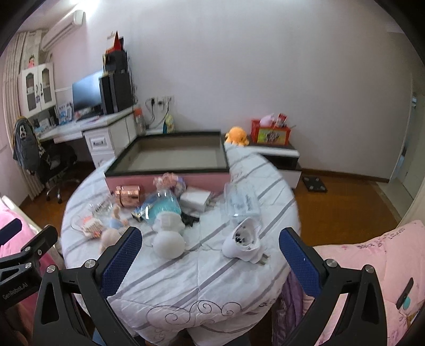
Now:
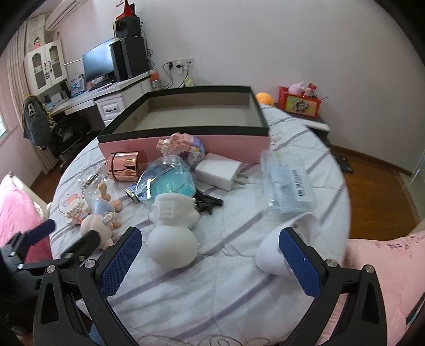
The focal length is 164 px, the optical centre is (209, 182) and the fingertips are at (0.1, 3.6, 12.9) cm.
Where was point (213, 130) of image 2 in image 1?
[191, 171]
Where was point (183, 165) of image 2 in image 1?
[172, 195]
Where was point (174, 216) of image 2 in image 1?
[170, 225]
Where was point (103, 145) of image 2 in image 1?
[109, 180]
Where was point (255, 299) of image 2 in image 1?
[224, 274]
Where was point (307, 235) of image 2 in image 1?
[253, 232]
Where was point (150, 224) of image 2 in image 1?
[153, 233]
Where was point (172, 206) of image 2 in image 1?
[169, 219]
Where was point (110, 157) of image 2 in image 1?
[117, 189]
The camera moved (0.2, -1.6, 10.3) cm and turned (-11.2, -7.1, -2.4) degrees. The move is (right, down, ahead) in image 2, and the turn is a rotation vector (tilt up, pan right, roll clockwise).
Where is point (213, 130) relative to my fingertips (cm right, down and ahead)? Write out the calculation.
In image 1: (191, 171)
Lens distortion: small
With the camera's turn undone = (191, 171) rotated by (11.2, 7.1, 2.4) degrees = (212, 138)
Parallax in y = 138 - 130 = 8 px, too small to triangulate
Estimated depth ~ 20.7 cm
Right of the camera ~ 0.5 cm
Down from the camera ~ -6.9 cm
From the fingertips = (right, down, depth) - fingertips = (0.5, -6.9, 20.7) - (0.1, 3.6, 12.9) = (0.4, -10.5, 7.8) cm
Between the fingers? no
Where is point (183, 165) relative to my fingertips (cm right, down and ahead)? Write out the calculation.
In image 1: (172, 195)
Lens distortion: small
With the camera's turn undone = (172, 195) rotated by (11.2, 7.1, 2.4) degrees = (193, 162)
Parallax in x = 193 - 183 = 10 px
Pixels from centre = 193 - 209 = -16 px
Depth = (focal length * move right - pixels from centre * move ahead) / parallax = (164 * 0.2 - (-16) * 10.3) / 10 = (32.8 - (-164.8)) / 10 = 197.6 / 10 = 19.8 cm
Right of the camera = (x - centre x) * depth / focal length = (183 - 209) * 19.8 / 164 = -3.1 cm
Down from the camera = (y - centre y) * depth / focal length = (165 - 182) * 19.8 / 164 = -2.1 cm
From the fingertips = (right, down, depth) - fingertips = (-3.1, -2.1, 19.8) - (0.1, 3.6, 12.9) = (-3.2, -5.7, 6.9) cm
Between the fingers? no
